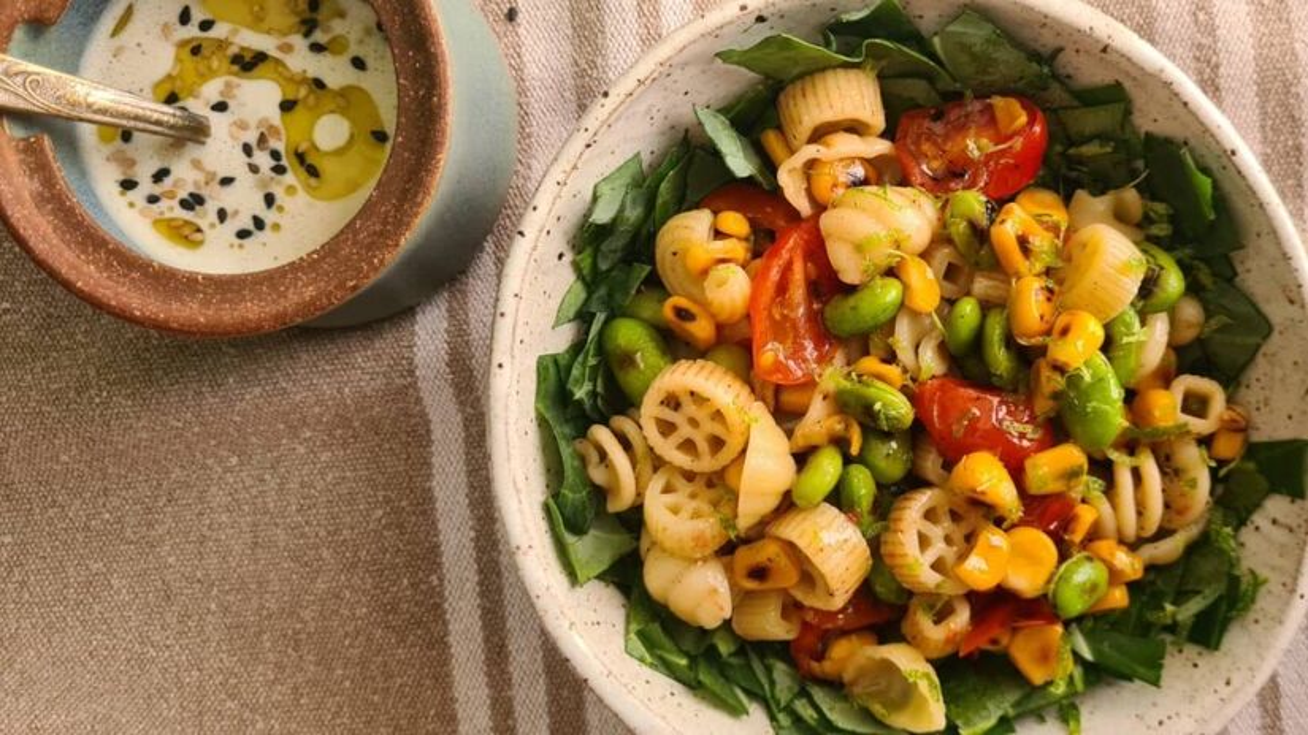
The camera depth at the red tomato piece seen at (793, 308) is 42 centimeters.
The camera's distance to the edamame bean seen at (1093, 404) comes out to 41 centimeters.
